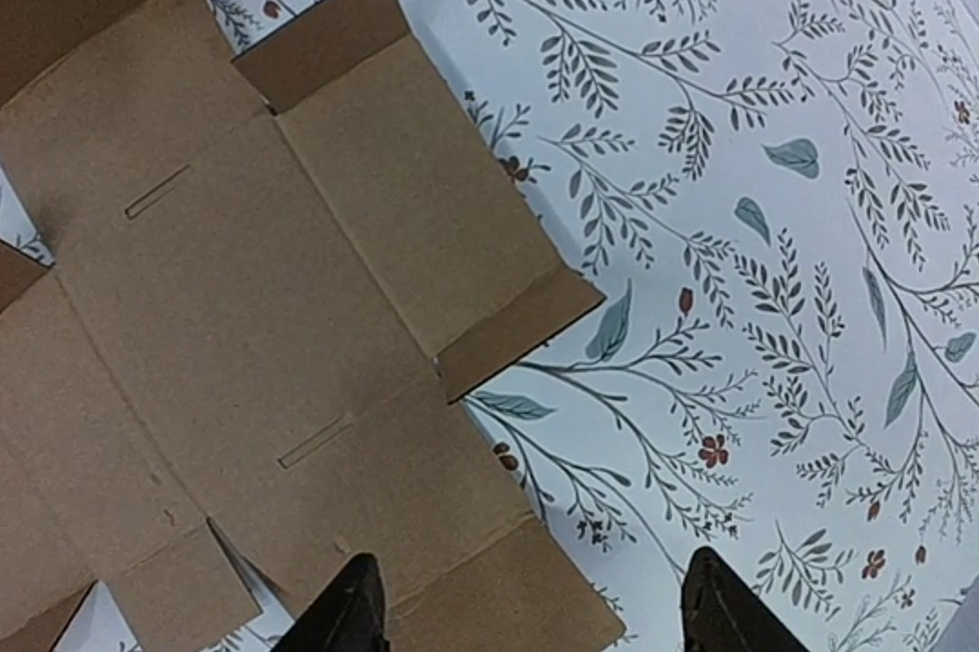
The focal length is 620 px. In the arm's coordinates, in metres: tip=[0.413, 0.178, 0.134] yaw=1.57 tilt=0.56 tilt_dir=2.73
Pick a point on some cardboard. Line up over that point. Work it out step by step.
Cardboard: at (246, 344)
Where the gripper would land: (447, 441)
Gap right in the picture ≈ -0.070 m
Gap up in the picture ≈ 0.036 m
Picture right, in the arm's axes = (cos(yaw), sin(yaw)) = (cos(1.57), sin(1.57)) = (0.001, 1.000)
Picture up, in the arm's axes = (-sin(yaw), cos(yaw)) = (-1.000, 0.001)
Move = gap right · picture right + gap up · picture up = -0.070 · (0.001, 1.000) + 0.036 · (-1.000, 0.001) = (-0.036, -0.070) m
New position = tip + move = (0.413, 0.178) + (-0.036, -0.070) = (0.377, 0.108) m
Distance to move = √((-0.036)² + (-0.070)²) = 0.079 m
Lined up before moving (within 0.02 m)? 0.079 ≥ 0.02, so no
